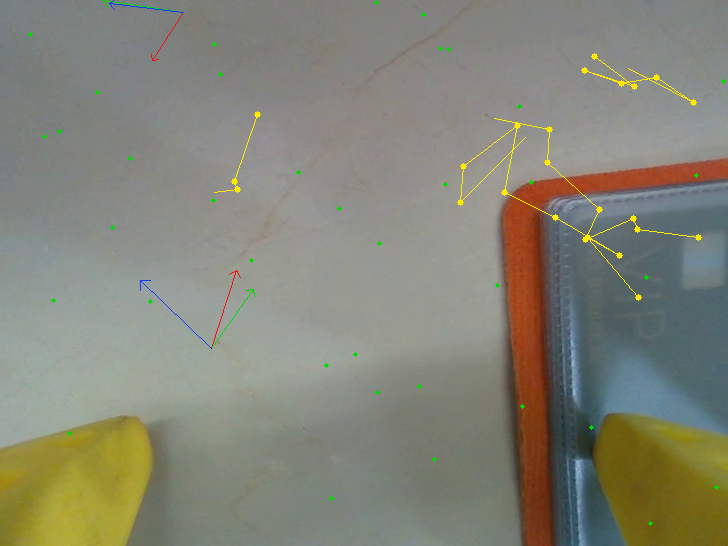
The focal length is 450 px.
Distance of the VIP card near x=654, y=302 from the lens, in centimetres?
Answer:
9.0 centimeters
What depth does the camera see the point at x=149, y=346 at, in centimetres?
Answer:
9.8 centimeters
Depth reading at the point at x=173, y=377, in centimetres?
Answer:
9.9 centimeters
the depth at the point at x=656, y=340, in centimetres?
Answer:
9.2 centimeters
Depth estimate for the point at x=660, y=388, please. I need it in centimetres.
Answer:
9.4 centimeters
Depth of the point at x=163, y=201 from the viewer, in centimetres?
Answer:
9.4 centimeters
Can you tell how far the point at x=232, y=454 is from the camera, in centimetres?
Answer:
10.1 centimeters
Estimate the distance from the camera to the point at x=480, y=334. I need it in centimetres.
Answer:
9.8 centimeters
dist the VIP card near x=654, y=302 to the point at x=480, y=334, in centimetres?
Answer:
3.5 centimeters
